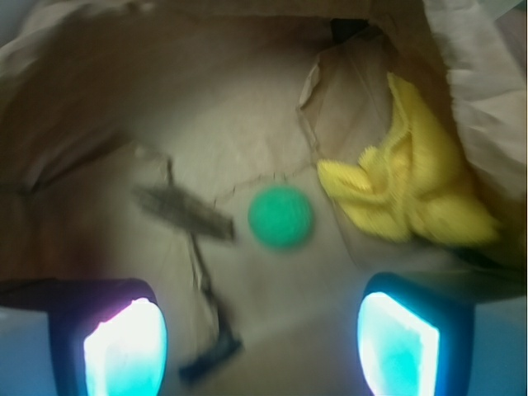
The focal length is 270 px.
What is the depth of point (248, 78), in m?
0.18
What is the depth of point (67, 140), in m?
0.17
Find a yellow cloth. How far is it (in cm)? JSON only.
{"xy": [412, 186], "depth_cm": 13.9}
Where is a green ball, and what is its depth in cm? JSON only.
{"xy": [280, 216], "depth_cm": 18.0}
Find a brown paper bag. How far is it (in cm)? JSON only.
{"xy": [207, 49], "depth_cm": 16.6}
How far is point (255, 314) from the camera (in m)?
0.19
